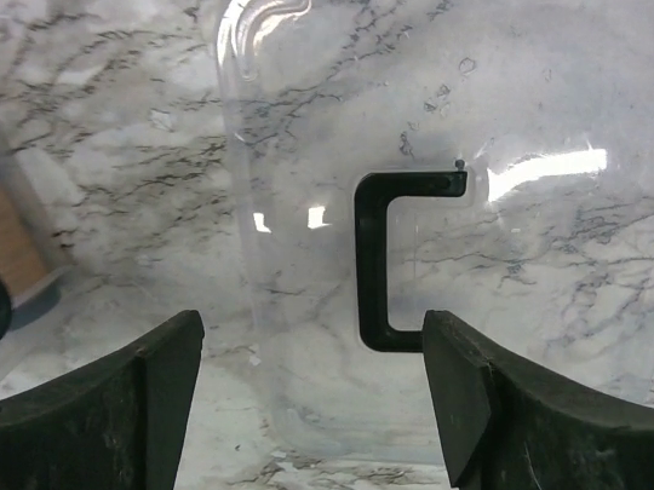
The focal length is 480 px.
1. Give the depth of the spot at pixel <80, 21> relative to the camera. Measure in cm.
About 18.5 centimetres.
2. depth from camera for the spot at pixel <92, 132>
Measure in cm.
About 20.3 centimetres.
3. Depth to the spot at pixel <87, 197>, please. Measure in cm.
About 21.6 centimetres.
4. Tell me how far into the scene the spot at pixel <109, 468> sits, measured from the camera. Measure in cm.
About 8.4 centimetres.
5. Okay, the spot at pixel <480, 321> versus the spot at pixel <200, 463>: which one's closer to the camera?
The spot at pixel <480, 321>.
6. Please tell me the depth of the spot at pixel <575, 328> as seen from the camera. Measure in cm.
About 21.2 centimetres.
7. Let me check the distance from the spot at pixel <109, 468> to the spot at pixel <87, 197>. Measure in cm.
About 16.2 centimetres.
8. Between the spot at pixel <200, 463> and the spot at pixel <480, 321>, what's the distance in cm?
About 18.8 centimetres.
